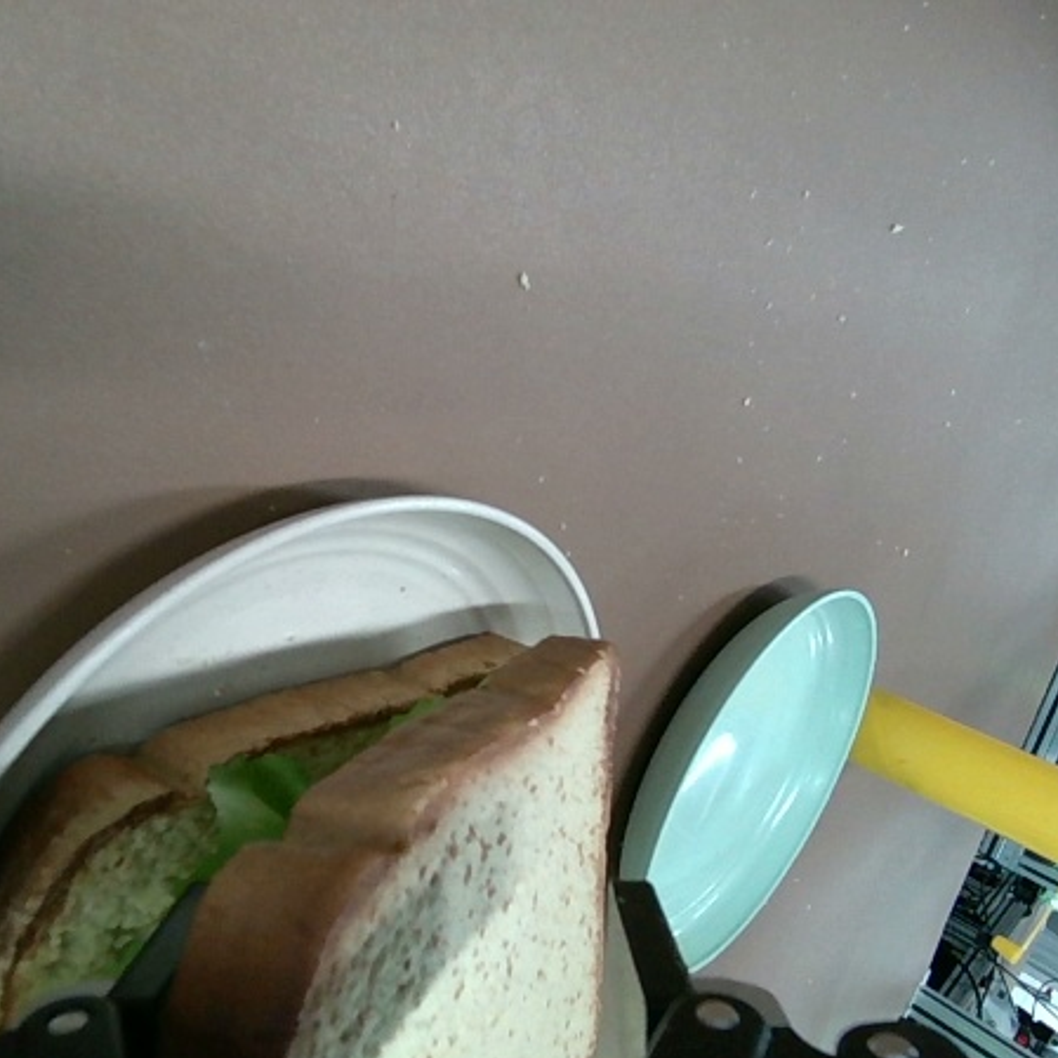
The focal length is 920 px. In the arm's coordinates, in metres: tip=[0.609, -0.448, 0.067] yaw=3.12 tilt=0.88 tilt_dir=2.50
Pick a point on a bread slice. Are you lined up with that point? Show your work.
Bread slice: at (389, 967)
Where the gripper would land if it went straight down: (421, 921)
Offset right in the image ≈ -0.020 m
Offset up in the image ≈ 0.024 m (measured parallel to the ground, though from here the point appears below the landing spot)
Image right, in the arm's axes = (cos(yaw), sin(yaw)) = (cos(3.12), sin(3.12)) = (-1.000, 0.022)
Image up, in the arm's axes = (-sin(yaw), cos(yaw)) = (-0.022, -1.000)
Move = offset right × image right + offset up × image up = -0.020 × (-1.000, 0.022) + 0.024 × (-0.022, -1.000) = (0.019, -0.024) m
New position = tip + move = (0.609, -0.448) + (0.019, -0.024) = (0.628, -0.472) m
Length of the move = √(0.019² + (-0.024)²) = 0.031 m
Lined up (within 0.02 m)? 0.031 ≥ 0.02, so no
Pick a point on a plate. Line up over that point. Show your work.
Plate: at (750, 755)
Where the gripper would land if it went straight down: (421, 921)
Offset right in the image ≈ 0.272 m
Offset up in the image ≈ -0.184 m (measured parallel to the ground, though from here the point appears above the landing spot)
Image right, in the arm's axes = (cos(yaw), sin(yaw)) = (cos(3.12), sin(3.12)) = (-1.000, 0.022)
Image up, in the arm's axes = (-sin(yaw), cos(yaw)) = (-0.022, -1.000)
Move = offset right × image right + offset up × image up = 0.272 × (-1.000, 0.022) + (-0.184) × (-0.022, -1.000) = (-0.268, 0.190) m
New position = tip + move = (0.609, -0.448) + (-0.268, 0.190) = (0.341, -0.258) m
Length of the move = √((-0.268)² + 0.190²) = 0.329 m
Already lined up (within 0.02 m)? 0.329 ≥ 0.02, so no
